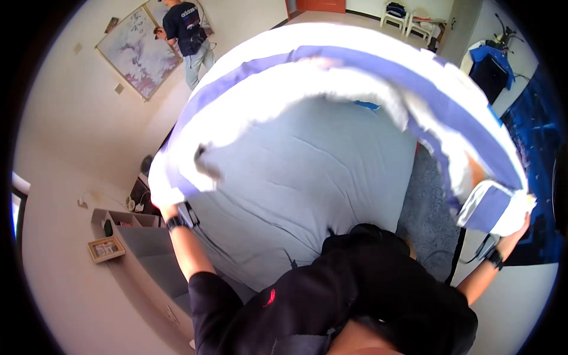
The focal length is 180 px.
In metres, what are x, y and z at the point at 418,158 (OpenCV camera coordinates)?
(1.135, -0.279, 1.304)

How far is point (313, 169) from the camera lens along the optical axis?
1055mm

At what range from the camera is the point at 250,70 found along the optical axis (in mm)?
358

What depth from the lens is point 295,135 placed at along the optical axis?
110.0 cm

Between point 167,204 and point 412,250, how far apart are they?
1.265 meters

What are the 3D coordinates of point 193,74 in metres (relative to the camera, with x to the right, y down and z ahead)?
(-0.969, -1.168, 1.366)

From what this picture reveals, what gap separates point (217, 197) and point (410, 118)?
1106 mm

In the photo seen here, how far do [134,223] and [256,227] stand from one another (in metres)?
0.869

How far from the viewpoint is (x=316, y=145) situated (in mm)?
1072

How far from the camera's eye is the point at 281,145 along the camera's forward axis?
43.59 inches

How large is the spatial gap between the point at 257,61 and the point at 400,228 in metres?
1.489

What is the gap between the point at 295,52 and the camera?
0.287m

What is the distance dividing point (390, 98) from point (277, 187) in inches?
34.09

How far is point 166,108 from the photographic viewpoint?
1440 mm

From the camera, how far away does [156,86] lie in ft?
4.302

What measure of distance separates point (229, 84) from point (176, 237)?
39.7cm

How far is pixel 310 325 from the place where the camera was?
6.36 inches

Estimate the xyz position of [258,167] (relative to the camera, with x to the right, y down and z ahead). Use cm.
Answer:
(-19.6, -14.2, 111.5)
